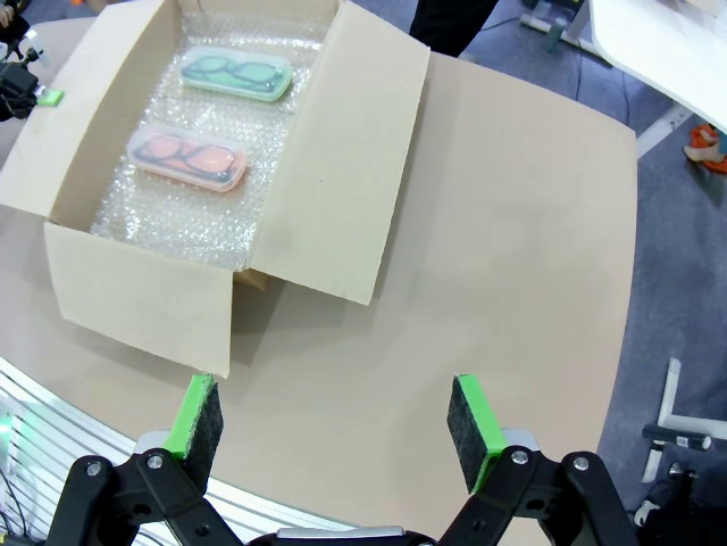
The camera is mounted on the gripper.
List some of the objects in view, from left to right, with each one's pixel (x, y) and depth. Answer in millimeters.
1. bubble wrap: [174, 218]; 447 mm
2. green glasses case: [264, 77]; 465 mm
3. open cardboard box: [324, 223]; 390 mm

